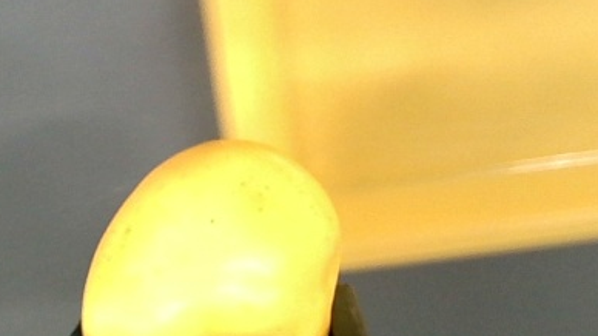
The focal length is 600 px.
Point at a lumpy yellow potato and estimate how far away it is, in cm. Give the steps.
Location: (210, 285)
Edge pixels: (82, 309), (330, 309)
Span in the image = 330 - 82 = 248 px
Actual span: about 5.1 cm
Distance from the camera = focal length * actual span / span in the image = 600 * 5.1 / 248 = 12.3 cm
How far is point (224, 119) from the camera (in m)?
0.268
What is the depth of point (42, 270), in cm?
29.6
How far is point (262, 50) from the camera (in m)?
0.237
